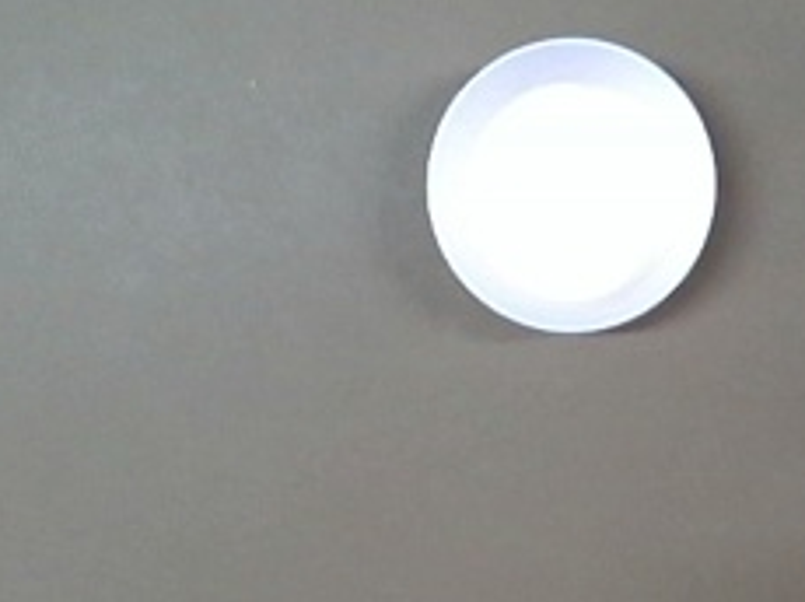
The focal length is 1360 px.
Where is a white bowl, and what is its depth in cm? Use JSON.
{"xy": [572, 173], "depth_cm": 59.5}
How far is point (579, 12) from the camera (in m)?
0.586
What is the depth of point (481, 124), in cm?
58.7
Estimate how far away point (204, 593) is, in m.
0.627
